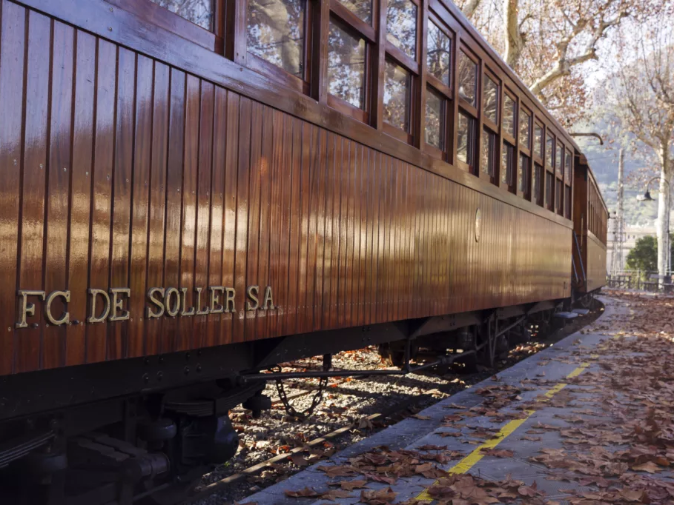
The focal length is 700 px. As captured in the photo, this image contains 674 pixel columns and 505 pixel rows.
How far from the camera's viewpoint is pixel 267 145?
3.28m

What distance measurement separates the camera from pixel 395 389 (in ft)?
23.9

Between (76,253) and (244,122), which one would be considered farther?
(244,122)

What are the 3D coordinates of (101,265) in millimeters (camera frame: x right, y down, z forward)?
(-806, 44, 2400)

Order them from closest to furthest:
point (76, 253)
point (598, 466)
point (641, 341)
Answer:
point (76, 253) < point (598, 466) < point (641, 341)

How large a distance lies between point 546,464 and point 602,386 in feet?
9.39

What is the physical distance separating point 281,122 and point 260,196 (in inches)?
15.8

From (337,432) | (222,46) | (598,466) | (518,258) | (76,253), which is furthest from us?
(518,258)

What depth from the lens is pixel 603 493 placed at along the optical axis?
11.5 ft

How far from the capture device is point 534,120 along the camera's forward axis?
27.5 ft

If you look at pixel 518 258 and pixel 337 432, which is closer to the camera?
pixel 337 432

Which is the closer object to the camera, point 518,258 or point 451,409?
point 451,409

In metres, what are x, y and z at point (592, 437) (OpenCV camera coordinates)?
(1.69, 1.23, 4.66)

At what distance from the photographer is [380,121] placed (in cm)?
436

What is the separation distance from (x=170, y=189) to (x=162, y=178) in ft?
0.18

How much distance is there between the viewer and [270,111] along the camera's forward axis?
130 inches

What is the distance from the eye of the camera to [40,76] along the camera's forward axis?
7.07 feet

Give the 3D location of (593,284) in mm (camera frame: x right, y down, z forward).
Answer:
(6065, 762, 16579)

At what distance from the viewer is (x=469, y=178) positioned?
601 cm

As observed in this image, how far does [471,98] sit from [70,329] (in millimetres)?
4556

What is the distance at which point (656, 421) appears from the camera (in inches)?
198

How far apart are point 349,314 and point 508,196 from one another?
11.7ft

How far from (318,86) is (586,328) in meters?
10.6
